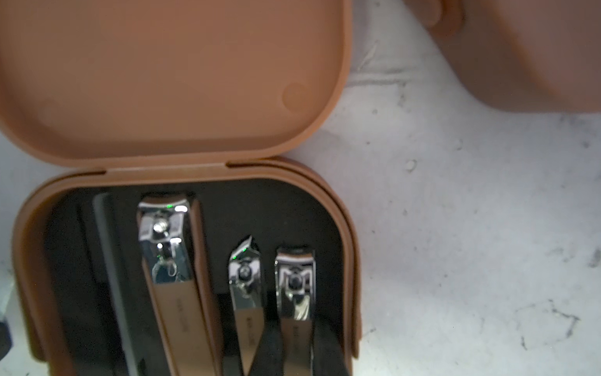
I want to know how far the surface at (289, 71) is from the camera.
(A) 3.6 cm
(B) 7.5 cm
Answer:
B
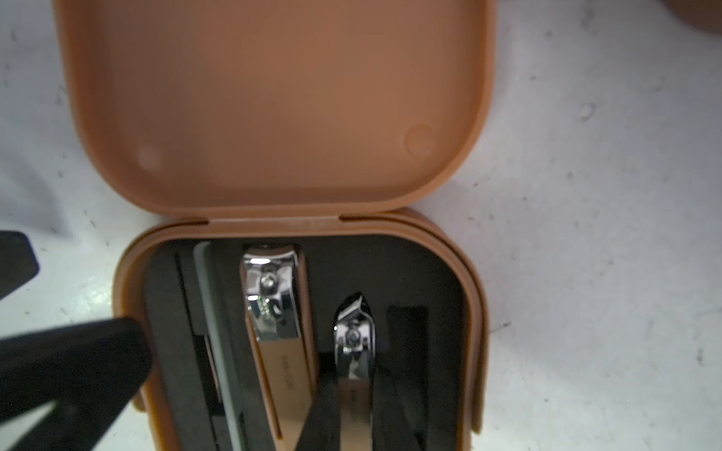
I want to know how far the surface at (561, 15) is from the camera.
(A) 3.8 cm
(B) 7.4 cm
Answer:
B
